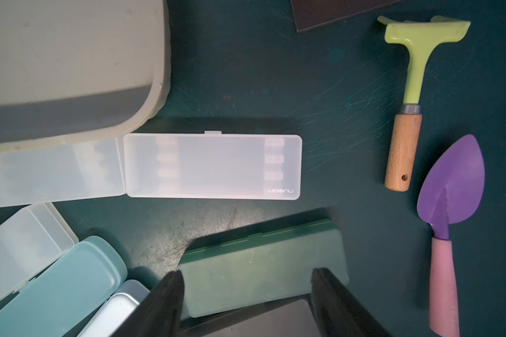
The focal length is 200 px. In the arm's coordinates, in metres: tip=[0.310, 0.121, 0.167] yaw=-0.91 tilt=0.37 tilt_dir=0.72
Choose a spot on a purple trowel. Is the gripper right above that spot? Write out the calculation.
Purple trowel: pixel (453, 184)
Spot straight below the gripper: (249, 204)
Offset right in the picture ≈ 0.240 m
Offset up in the picture ≈ 0.027 m
Picture right, in the arm's axes = (cos(yaw), sin(yaw)) = (cos(-0.91), sin(-0.91)) = (0.614, -0.790)
Picture up, in the arm's axes = (-sin(yaw), cos(yaw)) = (0.790, 0.614)
Move = offset right * picture right + offset up * picture up = 0.240 * (0.614, -0.790) + 0.027 * (0.790, 0.614) = (0.169, -0.173) m
Goal = tip + move = (0.310, 0.121) + (0.169, -0.173) = (0.479, -0.052) m
Length of the move = sqrt(0.169^2 + (-0.173)^2) = 0.242 m
Lined up (within 0.02 m)? 0.242 >= 0.02, so no
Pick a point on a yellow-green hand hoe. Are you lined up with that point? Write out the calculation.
Yellow-green hand hoe: pixel (411, 61)
Spot straight below the gripper: (249, 204)
Offset right in the picture ≈ 0.163 m
Offset up in the picture ≈ 0.148 m
Picture right, in the arm's axes = (cos(yaw), sin(yaw)) = (cos(-0.91), sin(-0.91)) = (0.614, -0.790)
Picture up, in the arm's axes = (-sin(yaw), cos(yaw)) = (0.790, 0.614)
Move = offset right * picture right + offset up * picture up = 0.163 * (0.614, -0.790) + 0.148 * (0.790, 0.614) = (0.217, -0.038) m
Goal = tip + move = (0.310, 0.121) + (0.217, -0.038) = (0.527, 0.083) m
Length of the move = sqrt(0.217^2 + (-0.038)^2) = 0.220 m
Lined up (within 0.02 m)? 0.220 >= 0.02, so no
